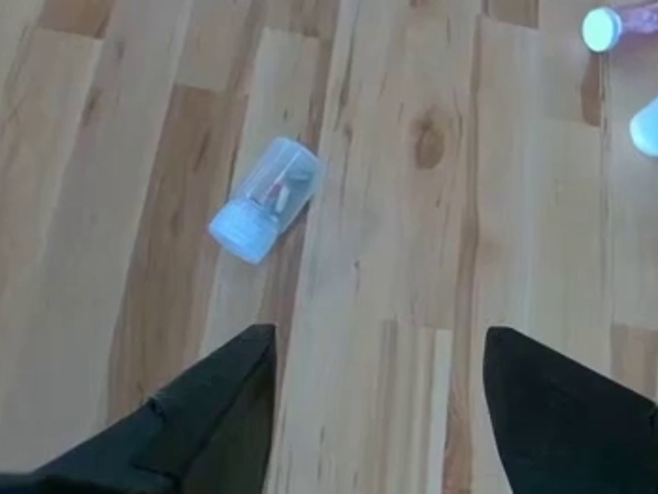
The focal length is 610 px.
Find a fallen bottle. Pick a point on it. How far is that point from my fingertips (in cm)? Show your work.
Where the fingertips would meet: pixel (392, 357), depth ≈ 11.0 cm
Fallen bottle: pixel (264, 202), depth ≈ 30.9 cm
Ahead = object depth − fingertip depth = 30.9 − 11.0 = 19.9 cm
Right of the fingertips ≈ -4.6 cm
Down from the fingertips ≈ -4.3 cm
Distance = √(ahead² + right² + down²) = √(19.9² + (-4.6)² + (-4.3)²) = 20.9 cm
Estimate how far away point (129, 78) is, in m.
0.348
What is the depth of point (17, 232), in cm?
31.4
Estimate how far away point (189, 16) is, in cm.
36.6
